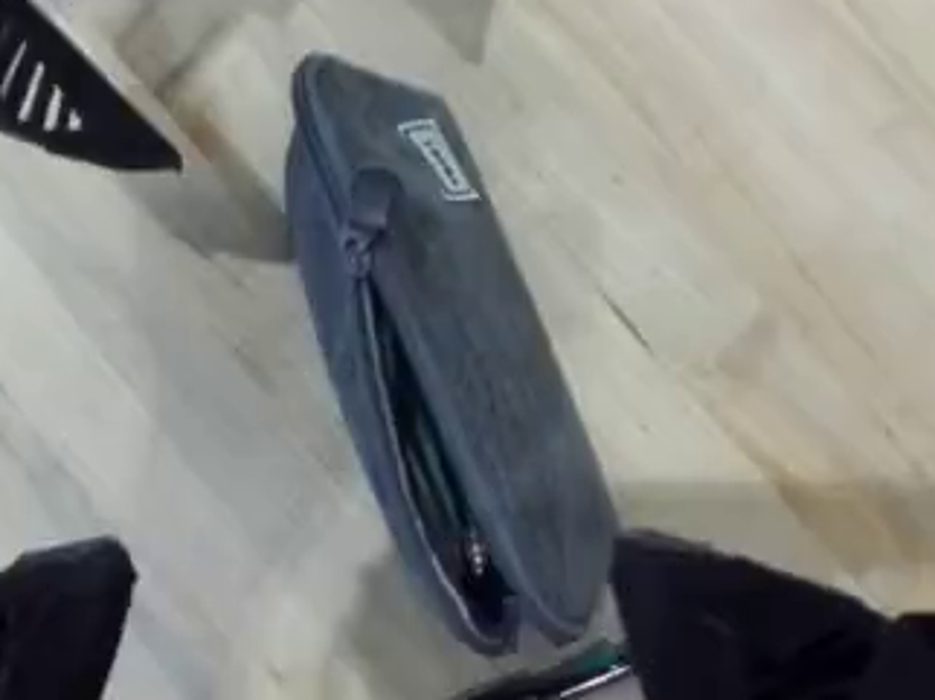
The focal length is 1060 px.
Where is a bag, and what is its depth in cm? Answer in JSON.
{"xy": [471, 440], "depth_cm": 36.5}
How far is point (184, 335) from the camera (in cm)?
46.9
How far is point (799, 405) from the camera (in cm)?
42.4
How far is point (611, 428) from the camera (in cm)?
43.6
